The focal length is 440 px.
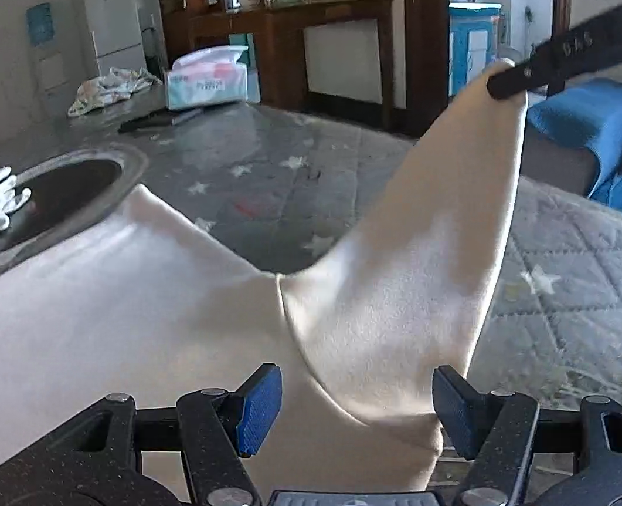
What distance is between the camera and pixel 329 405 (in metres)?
0.172

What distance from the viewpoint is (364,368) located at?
7.20 inches

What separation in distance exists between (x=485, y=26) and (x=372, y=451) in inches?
127.45

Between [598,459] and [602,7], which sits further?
[602,7]

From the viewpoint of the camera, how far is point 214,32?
1946mm

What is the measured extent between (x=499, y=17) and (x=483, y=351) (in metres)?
3.741

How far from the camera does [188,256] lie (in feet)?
0.923

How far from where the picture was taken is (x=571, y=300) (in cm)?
21.0

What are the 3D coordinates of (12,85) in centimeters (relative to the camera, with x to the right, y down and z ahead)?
(-287.9, -158.6, 320.3)

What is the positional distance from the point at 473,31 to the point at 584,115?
2138mm

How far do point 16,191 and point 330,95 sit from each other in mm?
2403

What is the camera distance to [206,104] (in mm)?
617

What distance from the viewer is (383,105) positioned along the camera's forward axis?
2297mm

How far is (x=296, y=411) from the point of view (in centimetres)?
17.3

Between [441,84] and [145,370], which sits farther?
[441,84]

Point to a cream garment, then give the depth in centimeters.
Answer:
(78, 326), 23.4 centimeters

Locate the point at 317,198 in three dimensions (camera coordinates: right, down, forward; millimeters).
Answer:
(5, -43, 340)

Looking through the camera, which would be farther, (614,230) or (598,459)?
(614,230)
